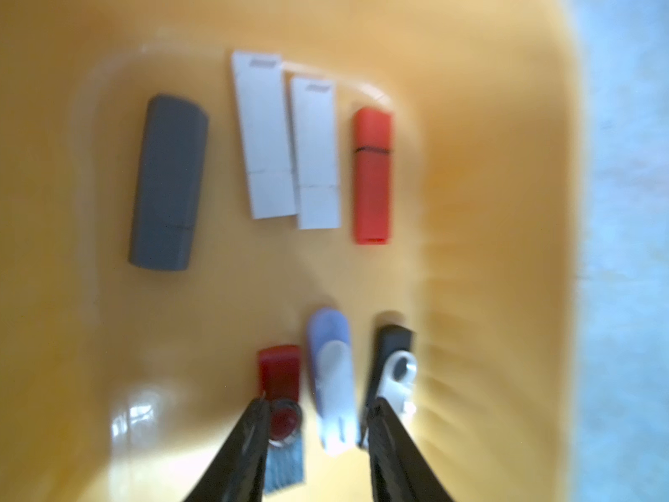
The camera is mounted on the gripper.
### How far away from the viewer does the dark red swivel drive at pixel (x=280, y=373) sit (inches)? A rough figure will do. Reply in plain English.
Roughly 4 inches.

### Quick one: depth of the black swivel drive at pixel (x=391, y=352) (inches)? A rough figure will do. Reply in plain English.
I'd estimate 5 inches.

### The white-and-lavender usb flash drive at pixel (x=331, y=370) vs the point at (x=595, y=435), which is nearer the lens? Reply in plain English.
The white-and-lavender usb flash drive at pixel (x=331, y=370) is nearer.

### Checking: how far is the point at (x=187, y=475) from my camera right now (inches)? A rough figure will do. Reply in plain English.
Roughly 4 inches from the viewpoint.

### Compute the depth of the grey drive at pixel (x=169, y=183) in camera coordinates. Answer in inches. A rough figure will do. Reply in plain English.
Approximately 4 inches.

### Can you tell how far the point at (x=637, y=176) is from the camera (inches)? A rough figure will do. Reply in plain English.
I'd say 9 inches.

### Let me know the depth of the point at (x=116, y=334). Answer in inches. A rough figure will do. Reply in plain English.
Estimated at 4 inches.

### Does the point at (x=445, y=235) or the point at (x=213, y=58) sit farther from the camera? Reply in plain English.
The point at (x=445, y=235) sits farther back.

